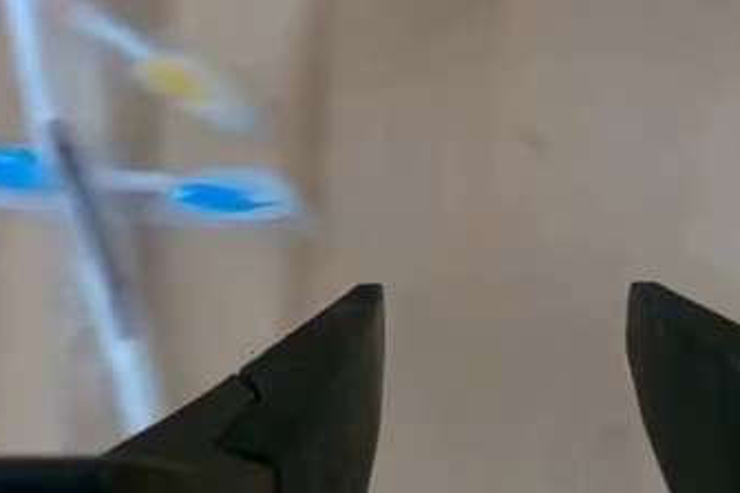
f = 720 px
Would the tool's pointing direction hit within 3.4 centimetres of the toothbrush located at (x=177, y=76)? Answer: nope
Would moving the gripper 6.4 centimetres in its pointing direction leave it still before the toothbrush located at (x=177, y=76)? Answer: yep
